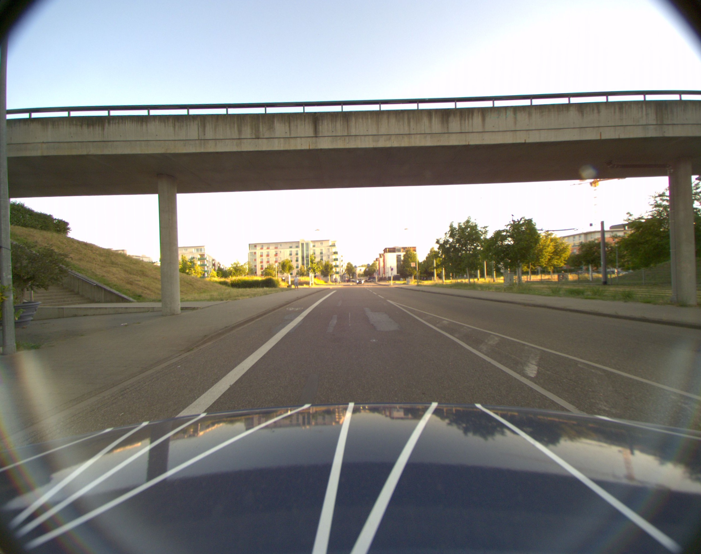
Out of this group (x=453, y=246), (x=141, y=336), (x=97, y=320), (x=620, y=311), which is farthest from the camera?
(x=453, y=246)

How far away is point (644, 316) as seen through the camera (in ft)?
28.2

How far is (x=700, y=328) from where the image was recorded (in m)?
6.76

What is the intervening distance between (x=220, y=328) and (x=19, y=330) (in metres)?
7.05

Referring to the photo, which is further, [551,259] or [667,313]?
[551,259]

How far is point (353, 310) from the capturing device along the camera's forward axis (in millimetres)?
11761

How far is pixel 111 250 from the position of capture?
22376mm

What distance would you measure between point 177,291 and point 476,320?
11.6 m

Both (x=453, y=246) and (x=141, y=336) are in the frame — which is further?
(x=453, y=246)

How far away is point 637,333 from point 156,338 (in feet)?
42.1

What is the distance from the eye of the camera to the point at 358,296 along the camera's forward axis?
814 inches

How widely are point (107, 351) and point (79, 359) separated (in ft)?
1.53

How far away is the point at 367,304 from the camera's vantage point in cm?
1401

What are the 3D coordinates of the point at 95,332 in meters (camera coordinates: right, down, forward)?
(-7.79, 1.61, 7.47)

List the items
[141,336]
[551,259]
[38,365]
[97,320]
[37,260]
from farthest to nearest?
[551,259] > [97,320] > [37,260] > [141,336] > [38,365]

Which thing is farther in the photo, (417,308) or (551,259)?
(551,259)

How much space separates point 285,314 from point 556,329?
974 centimetres

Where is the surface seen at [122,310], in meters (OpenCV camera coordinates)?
(-10.55, 1.39, 11.30)

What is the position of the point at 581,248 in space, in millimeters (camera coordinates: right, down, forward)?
(27292, -3686, 29252)

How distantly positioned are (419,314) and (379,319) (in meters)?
2.01

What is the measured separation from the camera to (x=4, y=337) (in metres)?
4.81

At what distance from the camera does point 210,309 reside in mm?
11985

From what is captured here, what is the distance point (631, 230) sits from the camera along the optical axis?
22796mm
